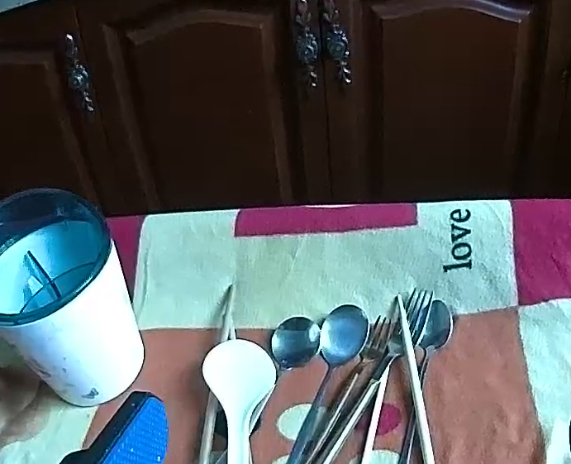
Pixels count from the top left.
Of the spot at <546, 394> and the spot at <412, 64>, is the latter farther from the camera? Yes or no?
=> yes
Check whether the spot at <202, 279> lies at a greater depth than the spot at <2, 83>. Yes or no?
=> no
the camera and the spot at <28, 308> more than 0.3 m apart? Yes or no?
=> yes
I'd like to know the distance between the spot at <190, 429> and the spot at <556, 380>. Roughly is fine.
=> 0.28 m
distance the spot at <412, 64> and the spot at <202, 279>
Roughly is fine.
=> 0.50 m
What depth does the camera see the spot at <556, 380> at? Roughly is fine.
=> 0.33 m
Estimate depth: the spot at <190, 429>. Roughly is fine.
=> 0.36 m
